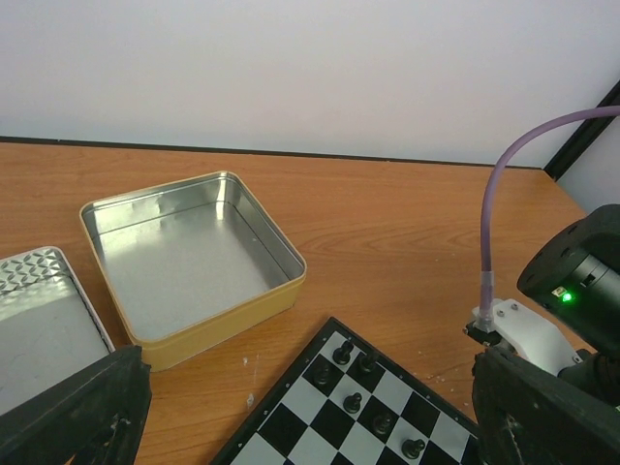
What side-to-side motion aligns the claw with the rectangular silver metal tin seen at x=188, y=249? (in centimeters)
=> left 14.6 cm
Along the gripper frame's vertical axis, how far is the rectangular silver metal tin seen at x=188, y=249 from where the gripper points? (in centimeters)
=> down 13.3 cm
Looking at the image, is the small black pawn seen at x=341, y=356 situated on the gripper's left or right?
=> right
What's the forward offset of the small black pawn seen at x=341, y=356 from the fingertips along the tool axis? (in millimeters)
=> about 219 mm
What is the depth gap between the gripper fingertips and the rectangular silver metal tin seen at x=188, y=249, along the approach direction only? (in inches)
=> about 12.8 in
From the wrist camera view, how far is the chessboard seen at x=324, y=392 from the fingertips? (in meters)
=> about 0.027 m
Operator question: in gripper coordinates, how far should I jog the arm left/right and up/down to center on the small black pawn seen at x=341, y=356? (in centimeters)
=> right 3.0 cm, then down 19.6 cm
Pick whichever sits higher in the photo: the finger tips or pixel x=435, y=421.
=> the finger tips
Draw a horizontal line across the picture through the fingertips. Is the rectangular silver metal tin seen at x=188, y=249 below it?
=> no
